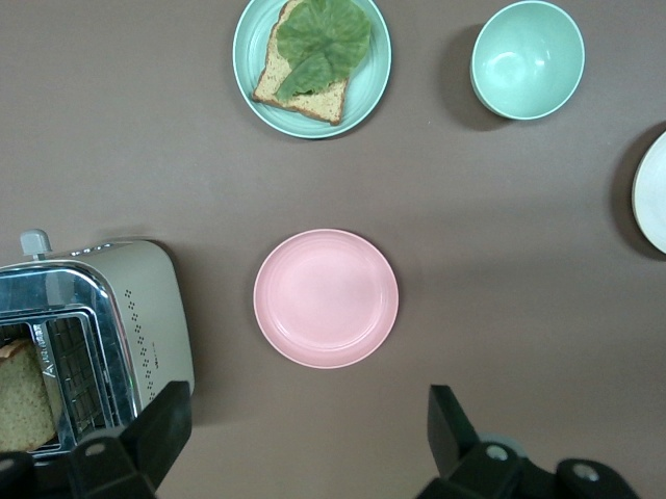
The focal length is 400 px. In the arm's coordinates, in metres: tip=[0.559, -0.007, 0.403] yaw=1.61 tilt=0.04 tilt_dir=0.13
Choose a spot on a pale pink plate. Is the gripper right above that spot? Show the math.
Pale pink plate: at (327, 299)
Going straight down, the gripper lands at: (328, 263)
Error right in the image ≈ -0.003 m
Error up in the image ≈ -0.053 m
Image right, in the arm's axes = (cos(yaw), sin(yaw)) = (cos(1.61), sin(1.61)) = (-0.039, 0.999)
Image up, in the arm's axes = (-sin(yaw), cos(yaw)) = (-0.999, -0.039)
Move = error right × image right + error up × image up = -0.003 × (-0.039, 0.999) + (-0.053) × (-0.999, -0.039) = (0.053, -0.001) m
Goal = tip + move = (0.559, -0.007) + (0.053, -0.001) = (0.612, -0.008) m
Length of the move = √(0.053² + (-0.001)²) = 0.053 m
Lined up (within 0.02 m)? 0.053 ≥ 0.02, so no
